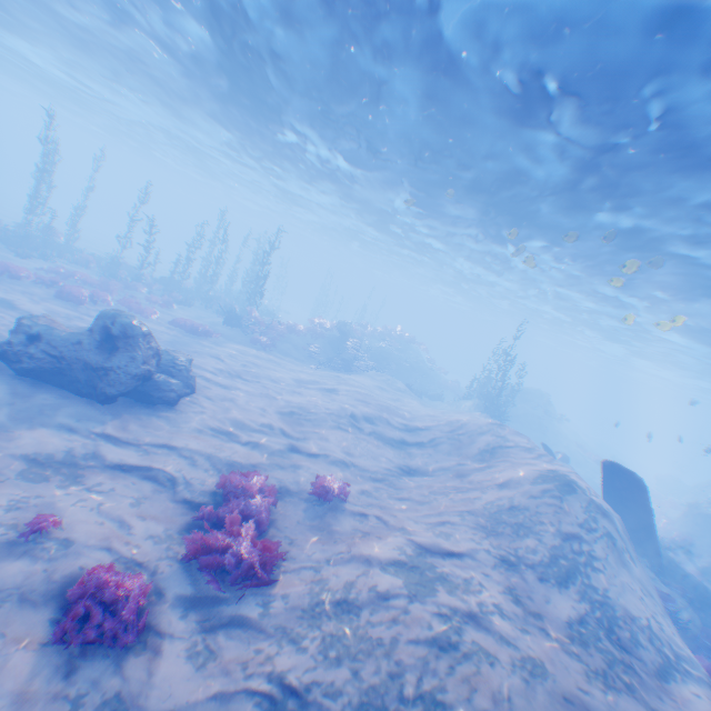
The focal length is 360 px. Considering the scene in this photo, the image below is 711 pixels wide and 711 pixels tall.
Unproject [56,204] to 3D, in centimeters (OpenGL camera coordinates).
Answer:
(-5206, 2617, -6181)

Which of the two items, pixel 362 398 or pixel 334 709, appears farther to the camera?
pixel 362 398

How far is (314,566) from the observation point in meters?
6.98

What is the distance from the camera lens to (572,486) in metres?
9.77

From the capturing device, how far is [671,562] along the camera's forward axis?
14.6 metres

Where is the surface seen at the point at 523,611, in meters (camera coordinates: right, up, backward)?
(3.08, -4.68, -6.50)

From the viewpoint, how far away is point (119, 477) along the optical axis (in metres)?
7.72

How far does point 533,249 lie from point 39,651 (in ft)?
82.8

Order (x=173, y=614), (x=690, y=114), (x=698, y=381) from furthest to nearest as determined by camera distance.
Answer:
(x=698, y=381)
(x=690, y=114)
(x=173, y=614)

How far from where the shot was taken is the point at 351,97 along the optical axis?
1401 centimetres

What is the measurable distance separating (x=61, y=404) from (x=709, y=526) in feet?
111

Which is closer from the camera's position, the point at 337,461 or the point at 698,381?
the point at 337,461

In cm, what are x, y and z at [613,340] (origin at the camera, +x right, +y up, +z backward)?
(2845, 165, -3916)

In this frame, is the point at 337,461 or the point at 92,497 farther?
the point at 337,461

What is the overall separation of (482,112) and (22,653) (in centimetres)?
1594

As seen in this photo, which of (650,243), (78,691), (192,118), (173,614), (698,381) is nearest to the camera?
(78,691)

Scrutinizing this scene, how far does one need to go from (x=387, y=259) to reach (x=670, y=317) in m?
34.4

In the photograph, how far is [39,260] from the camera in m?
22.1

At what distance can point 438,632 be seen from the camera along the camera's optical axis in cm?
551

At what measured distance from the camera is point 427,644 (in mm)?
5320

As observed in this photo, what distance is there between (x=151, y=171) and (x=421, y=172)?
2901 inches

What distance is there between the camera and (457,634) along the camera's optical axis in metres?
5.50

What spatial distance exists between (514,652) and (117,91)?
126 ft
